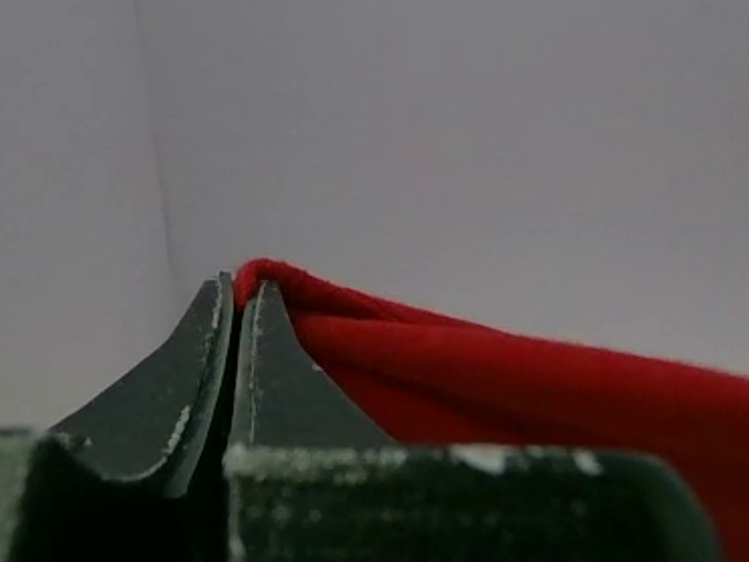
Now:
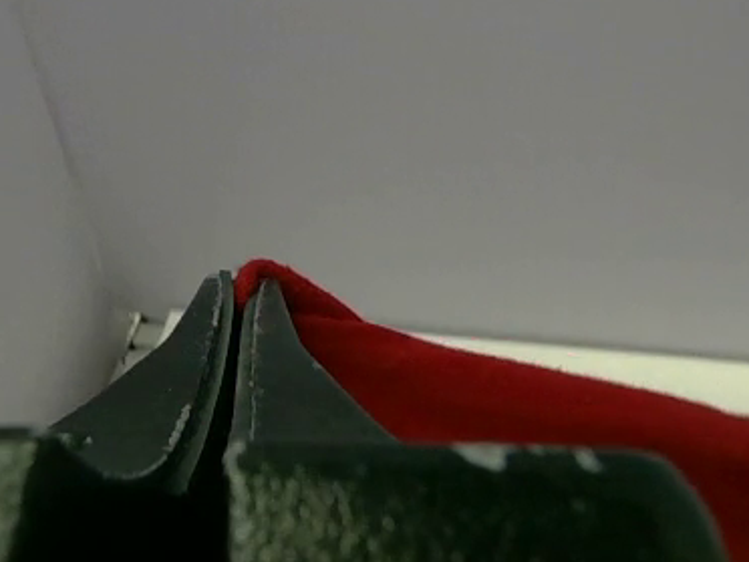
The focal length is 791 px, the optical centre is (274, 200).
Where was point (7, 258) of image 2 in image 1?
[130, 306]
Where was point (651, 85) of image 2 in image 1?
[597, 206]
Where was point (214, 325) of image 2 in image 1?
on the gripper
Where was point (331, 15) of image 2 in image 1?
[378, 146]
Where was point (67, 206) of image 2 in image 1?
[168, 278]
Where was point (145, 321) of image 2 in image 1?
hidden
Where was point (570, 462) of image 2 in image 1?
on the gripper
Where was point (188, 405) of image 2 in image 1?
on the gripper
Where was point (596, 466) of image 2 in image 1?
on the gripper
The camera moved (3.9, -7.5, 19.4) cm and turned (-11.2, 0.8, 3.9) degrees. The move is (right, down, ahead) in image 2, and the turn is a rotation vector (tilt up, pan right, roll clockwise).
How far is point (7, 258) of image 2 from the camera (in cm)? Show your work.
In image 1: (130, 306)
Lens distortion: small
Corrected for the turn = (130, 306) rotated by (11.2, -0.8, -3.9) degrees = (122, 161)
Disparity in x = 122 - 7 = 115 px
Pixels from centre = 122 - 274 = -152 px
Depth = (focal length · move right - pixels from centre · move ahead) / disparity = (791 · 3.9 - (-152) · 19.4) / 115 = (3084.9 - (-2948.8)) / 115 = 6033.7 / 115 = 52.5 cm
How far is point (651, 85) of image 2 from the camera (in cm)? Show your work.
In image 1: (597, 206)
Lens distortion: small
Corrected for the turn = (597, 206) rotated by (11.2, -0.8, -3.9) degrees = (585, 28)
Disparity in x = 585 - 651 = -66 px
Pixels from centre = 585 - 274 = 311 px
Depth = (focal length · move right - pixels from centre · move ahead) / disparity = (791 · 3.9 - 311 · 19.4) / (-66) = (3084.9 - 6033.4) / (-66) = -2948.5 / (-66) = 44.7 cm
